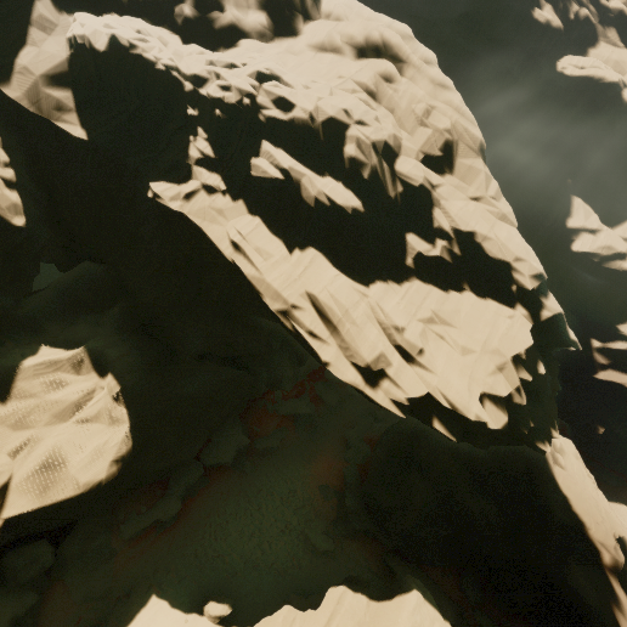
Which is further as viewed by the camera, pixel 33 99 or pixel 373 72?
pixel 373 72

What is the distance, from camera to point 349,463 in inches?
1187

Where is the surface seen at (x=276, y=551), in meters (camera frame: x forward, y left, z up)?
(22.06, 2.17, -13.25)

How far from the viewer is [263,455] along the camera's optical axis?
2790 centimetres

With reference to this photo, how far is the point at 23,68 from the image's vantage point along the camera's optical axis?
56.7 feet

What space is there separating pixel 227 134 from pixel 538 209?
49.7 metres

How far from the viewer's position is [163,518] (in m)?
19.4

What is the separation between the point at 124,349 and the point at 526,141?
6061 centimetres

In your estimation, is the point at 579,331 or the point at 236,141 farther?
the point at 579,331

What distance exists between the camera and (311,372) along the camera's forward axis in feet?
128

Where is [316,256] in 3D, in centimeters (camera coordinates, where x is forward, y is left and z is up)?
(1694, -6, 248)

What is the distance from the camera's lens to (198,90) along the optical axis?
1915 centimetres

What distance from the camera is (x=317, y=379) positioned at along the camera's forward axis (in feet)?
129

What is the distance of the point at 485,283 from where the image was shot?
61.5 ft

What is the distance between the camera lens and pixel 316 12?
2374 centimetres

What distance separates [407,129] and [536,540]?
2477cm

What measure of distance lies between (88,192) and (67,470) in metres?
13.3

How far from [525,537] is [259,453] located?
56.1 ft

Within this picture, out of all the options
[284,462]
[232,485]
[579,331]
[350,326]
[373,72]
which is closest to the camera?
[350,326]

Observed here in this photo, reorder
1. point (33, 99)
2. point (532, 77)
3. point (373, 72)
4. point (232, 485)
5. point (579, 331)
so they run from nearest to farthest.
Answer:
point (33, 99)
point (373, 72)
point (232, 485)
point (579, 331)
point (532, 77)

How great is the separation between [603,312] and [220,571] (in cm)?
5465

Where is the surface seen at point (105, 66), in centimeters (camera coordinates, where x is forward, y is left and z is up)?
(1769, 1007, 1190)

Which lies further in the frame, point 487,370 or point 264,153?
point 264,153
